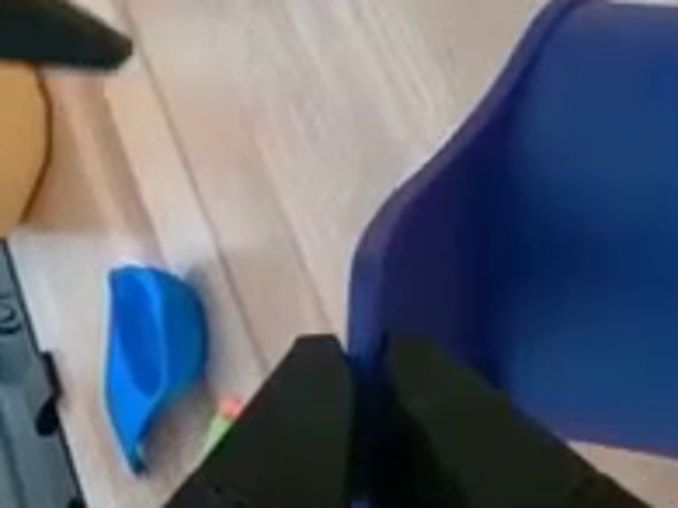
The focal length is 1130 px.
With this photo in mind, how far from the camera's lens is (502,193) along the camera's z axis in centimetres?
15.0

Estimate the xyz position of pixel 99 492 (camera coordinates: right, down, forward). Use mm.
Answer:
(-120, 118, 560)

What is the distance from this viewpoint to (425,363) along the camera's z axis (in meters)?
0.098

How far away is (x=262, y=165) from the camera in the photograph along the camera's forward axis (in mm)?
373

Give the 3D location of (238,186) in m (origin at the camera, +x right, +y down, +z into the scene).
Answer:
(-0.036, -0.024, 0.389)

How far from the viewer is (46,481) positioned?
322.8 centimetres

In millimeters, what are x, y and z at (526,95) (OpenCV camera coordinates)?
(25, -22, 156)

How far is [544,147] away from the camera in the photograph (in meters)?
0.152

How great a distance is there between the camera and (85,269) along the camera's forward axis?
1.740 feet

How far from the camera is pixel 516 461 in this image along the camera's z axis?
7.9 cm

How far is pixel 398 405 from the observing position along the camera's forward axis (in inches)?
3.51

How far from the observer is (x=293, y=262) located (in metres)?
0.365

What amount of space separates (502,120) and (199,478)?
0.294 ft
